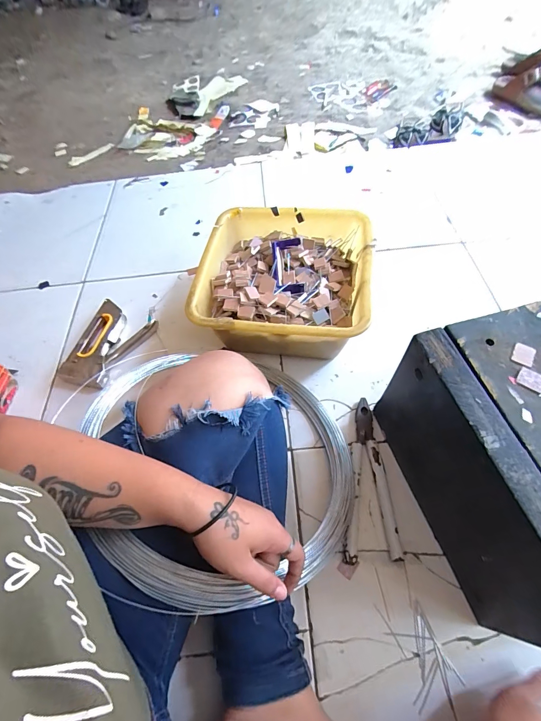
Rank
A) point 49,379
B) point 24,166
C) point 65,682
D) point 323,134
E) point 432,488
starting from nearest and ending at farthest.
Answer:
point 65,682 → point 432,488 → point 49,379 → point 323,134 → point 24,166

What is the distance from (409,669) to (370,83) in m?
1.803

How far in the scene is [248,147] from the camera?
45.82 inches

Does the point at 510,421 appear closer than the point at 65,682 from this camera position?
No

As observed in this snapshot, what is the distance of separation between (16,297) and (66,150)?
0.994 metres

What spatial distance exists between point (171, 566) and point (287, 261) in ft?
1.553

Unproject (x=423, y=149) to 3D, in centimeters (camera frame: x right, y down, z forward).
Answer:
(42.7, -58.7, 95.4)

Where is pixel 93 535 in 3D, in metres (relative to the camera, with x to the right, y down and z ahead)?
(-0.162, 0.161, 0.314)

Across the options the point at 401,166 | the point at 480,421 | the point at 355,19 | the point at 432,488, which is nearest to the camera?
the point at 480,421

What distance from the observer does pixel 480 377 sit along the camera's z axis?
329 millimetres

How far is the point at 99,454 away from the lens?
0.312 meters

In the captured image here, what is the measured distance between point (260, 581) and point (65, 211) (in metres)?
1.009

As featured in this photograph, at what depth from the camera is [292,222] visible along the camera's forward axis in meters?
0.630

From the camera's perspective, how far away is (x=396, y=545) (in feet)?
1.404

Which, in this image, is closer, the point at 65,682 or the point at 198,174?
the point at 65,682

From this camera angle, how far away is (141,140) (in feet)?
4.482

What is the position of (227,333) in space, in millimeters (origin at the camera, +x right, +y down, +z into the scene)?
(-67, -43, 536)

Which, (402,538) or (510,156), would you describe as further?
(510,156)

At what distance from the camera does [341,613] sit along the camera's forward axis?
1.341ft

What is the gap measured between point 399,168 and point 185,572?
0.990m

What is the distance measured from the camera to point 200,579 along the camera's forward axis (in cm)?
32.0

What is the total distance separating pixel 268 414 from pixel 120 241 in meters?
0.656

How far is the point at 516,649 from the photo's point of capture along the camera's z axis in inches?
14.98
